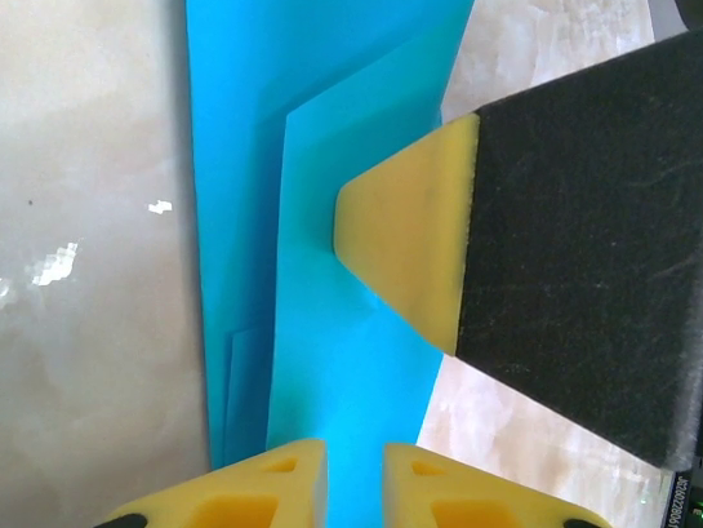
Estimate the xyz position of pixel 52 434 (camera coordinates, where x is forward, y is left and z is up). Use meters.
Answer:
(0.077, 0.046, -0.026)

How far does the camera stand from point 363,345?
122 millimetres

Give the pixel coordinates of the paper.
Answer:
[323,159]

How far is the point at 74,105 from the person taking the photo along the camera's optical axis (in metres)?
0.083

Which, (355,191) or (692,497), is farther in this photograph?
(692,497)

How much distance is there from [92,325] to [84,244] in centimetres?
1.3

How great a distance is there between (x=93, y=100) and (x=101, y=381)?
0.047 meters

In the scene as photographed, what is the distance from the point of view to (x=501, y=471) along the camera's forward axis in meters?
0.175

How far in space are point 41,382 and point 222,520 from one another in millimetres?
35

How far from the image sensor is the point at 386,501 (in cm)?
8.3

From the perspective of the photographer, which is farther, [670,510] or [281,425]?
[670,510]

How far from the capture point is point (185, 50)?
0.323 ft

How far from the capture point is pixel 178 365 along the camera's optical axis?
93mm

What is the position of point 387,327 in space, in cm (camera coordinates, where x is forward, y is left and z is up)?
(12.7, -0.9, -1.6)

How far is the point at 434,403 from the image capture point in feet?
0.490

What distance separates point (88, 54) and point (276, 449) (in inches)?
2.87

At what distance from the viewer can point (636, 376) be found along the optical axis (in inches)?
2.05

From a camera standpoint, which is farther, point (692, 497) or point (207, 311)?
point (692, 497)
